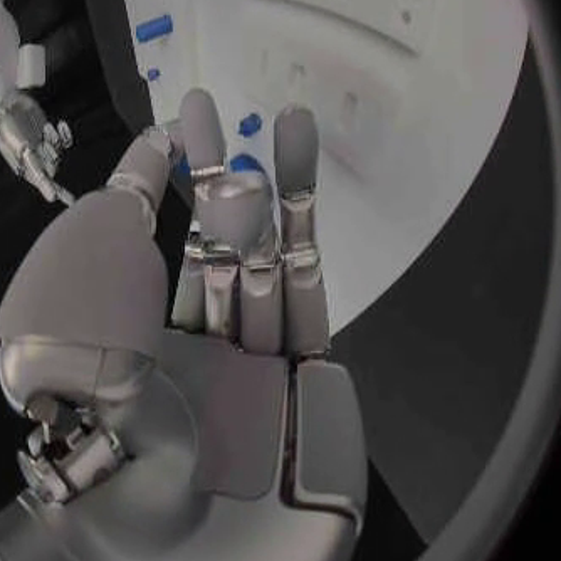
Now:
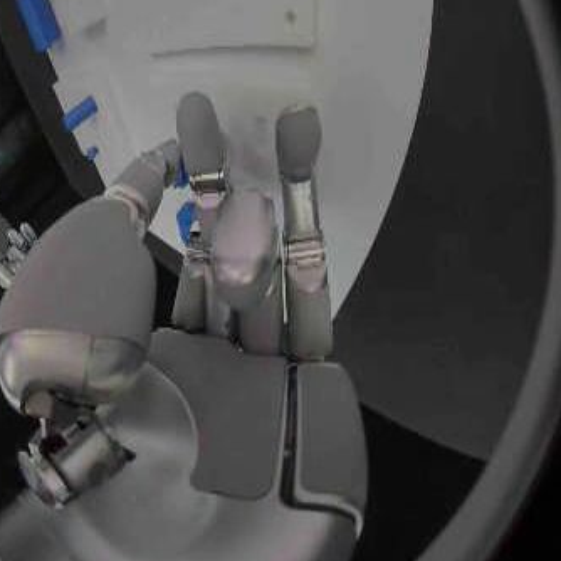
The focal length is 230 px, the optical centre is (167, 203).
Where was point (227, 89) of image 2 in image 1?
[324, 57]
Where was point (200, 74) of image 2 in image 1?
[300, 31]
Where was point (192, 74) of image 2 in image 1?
[291, 28]
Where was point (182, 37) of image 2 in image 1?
out of view
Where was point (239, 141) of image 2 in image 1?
[321, 113]
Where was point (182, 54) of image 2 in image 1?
[285, 4]
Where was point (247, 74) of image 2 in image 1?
[349, 51]
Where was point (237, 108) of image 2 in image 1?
[329, 79]
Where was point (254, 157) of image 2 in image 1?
[331, 134]
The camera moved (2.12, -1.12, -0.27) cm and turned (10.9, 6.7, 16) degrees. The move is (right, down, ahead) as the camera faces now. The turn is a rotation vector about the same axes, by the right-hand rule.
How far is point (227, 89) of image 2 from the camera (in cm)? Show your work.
Same point in image 1: (324, 57)
Lens distortion: too large to triangulate
Depth ≈ 12.4 cm
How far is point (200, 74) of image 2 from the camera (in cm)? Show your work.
Same point in image 1: (300, 31)
Lens distortion: too large to triangulate
Depth ≈ 13.1 cm
